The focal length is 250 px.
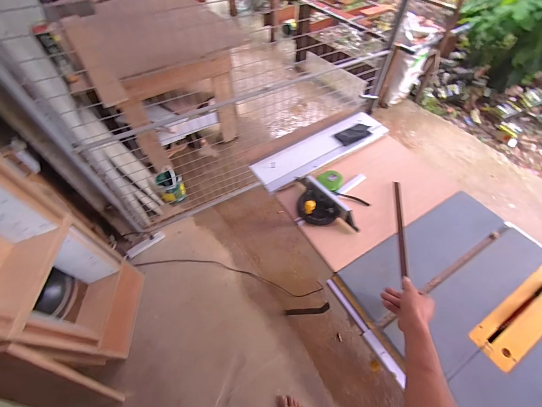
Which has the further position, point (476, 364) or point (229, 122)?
point (229, 122)

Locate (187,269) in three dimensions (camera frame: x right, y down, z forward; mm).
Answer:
(-513, 407, 1505)

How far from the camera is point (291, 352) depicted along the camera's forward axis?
131.0 centimetres

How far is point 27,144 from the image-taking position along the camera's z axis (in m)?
0.896

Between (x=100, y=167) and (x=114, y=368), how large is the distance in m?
1.026

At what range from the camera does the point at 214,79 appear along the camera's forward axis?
1.840m

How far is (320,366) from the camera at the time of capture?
1.341 m

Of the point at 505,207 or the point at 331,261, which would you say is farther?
the point at 505,207

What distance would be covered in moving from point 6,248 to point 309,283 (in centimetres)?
136.4

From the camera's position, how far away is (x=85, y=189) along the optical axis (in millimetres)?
1156

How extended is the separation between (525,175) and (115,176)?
2.907 m

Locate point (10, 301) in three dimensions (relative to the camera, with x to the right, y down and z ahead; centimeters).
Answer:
(-75.8, 28.3, 71.3)

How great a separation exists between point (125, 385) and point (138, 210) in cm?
90.9

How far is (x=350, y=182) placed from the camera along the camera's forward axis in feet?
2.952

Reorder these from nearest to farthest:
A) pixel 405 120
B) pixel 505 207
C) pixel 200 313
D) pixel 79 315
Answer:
1. pixel 79 315
2. pixel 200 313
3. pixel 505 207
4. pixel 405 120

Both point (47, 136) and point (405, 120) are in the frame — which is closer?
point (47, 136)

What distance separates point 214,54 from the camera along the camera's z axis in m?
1.639

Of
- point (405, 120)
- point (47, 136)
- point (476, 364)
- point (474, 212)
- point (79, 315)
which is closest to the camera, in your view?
point (476, 364)

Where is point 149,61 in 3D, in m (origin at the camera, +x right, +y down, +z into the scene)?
(-0.992, -1.165, 2.012)

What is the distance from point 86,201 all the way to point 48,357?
72.3 centimetres

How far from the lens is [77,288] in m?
1.118

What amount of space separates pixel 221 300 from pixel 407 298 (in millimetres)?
1147

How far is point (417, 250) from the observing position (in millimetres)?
711
